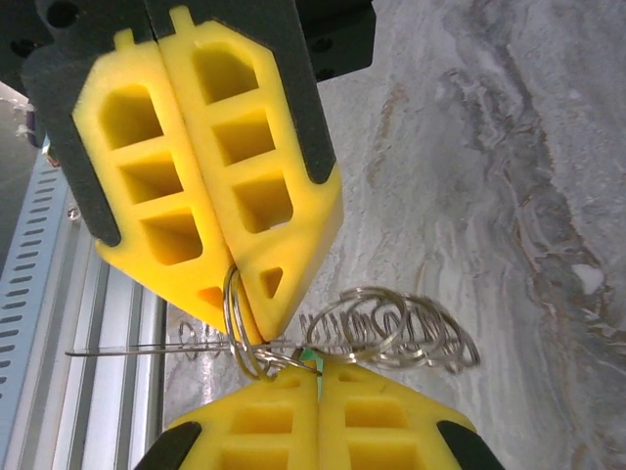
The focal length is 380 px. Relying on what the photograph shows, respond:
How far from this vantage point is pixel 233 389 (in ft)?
0.794

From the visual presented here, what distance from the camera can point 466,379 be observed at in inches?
9.14

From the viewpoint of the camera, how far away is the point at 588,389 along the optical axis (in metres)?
0.223

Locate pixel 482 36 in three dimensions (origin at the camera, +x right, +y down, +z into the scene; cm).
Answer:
(17.2, -20.3, 38.7)

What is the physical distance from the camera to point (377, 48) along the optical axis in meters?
0.394

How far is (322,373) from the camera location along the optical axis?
0.270ft

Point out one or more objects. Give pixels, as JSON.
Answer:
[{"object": "small metal split ring", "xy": [233, 311]}]

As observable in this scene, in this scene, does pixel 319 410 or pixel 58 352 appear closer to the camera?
pixel 319 410

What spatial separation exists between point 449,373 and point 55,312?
28.1 cm

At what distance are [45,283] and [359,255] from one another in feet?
0.799

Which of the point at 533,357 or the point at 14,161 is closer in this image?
the point at 533,357

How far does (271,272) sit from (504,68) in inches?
14.96

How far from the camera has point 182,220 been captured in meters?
0.079

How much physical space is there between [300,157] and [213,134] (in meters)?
0.017

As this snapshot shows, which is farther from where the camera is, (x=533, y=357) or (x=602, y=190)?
(x=602, y=190)

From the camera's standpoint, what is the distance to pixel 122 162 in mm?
72

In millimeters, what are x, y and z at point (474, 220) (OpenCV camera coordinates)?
(120, -11, 285)

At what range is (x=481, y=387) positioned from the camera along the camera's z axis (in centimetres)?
22.9
